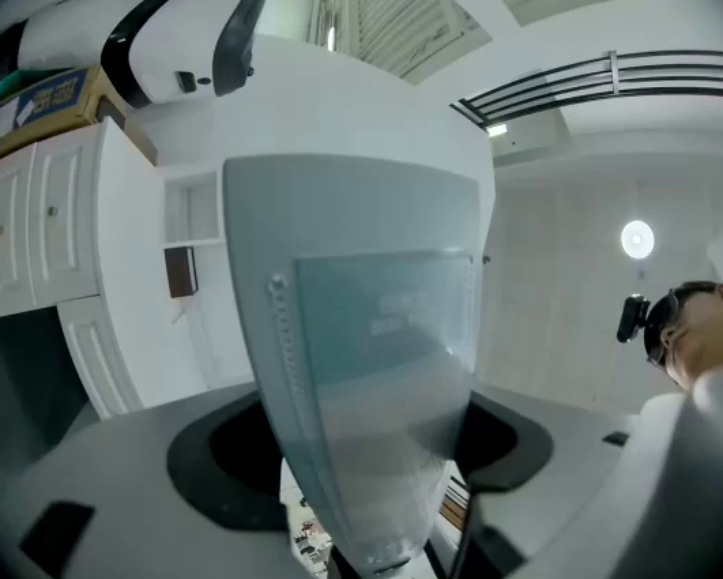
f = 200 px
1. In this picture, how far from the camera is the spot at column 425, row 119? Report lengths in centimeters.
126.2
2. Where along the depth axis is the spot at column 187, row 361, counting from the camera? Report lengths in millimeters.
711
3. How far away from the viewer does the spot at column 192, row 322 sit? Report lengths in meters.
0.798
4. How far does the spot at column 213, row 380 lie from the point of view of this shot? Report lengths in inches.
34.7
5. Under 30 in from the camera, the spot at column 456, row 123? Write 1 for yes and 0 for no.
0
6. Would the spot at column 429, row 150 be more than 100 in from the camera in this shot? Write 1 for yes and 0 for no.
0
